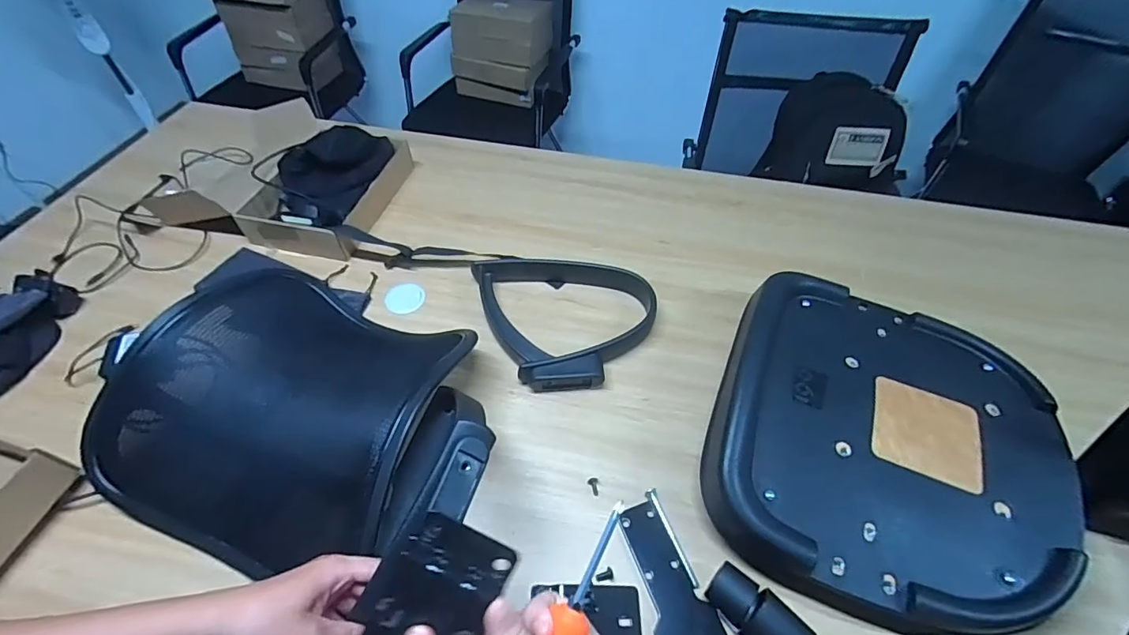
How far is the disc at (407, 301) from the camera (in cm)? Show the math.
Edges: (383, 299), (425, 299)
Real size ≈ 7.4 cm
Size in pixels = 425 − 383 = 42 px
Focal length ≈ 490 px
Depth = focal length × real size ÷ size in pixels = 490 × 7.4 ÷ 42 = 86.3 cm
